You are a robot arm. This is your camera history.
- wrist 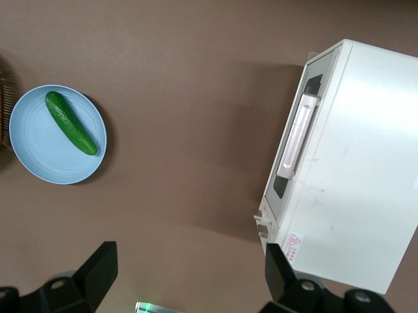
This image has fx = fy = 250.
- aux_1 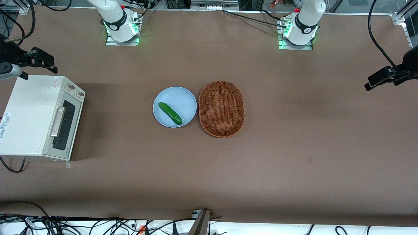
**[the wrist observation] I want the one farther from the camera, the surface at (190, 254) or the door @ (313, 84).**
The surface at (190, 254) is more distant.

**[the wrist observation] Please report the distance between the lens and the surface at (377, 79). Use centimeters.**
Maybe 35.5 cm.

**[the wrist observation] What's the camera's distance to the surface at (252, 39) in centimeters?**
Roughly 54.1 cm.

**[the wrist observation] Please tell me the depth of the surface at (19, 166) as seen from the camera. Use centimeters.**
Close to 60.4 cm.

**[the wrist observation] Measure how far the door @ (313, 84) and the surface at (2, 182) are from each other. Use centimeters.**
Approximately 74.0 cm.

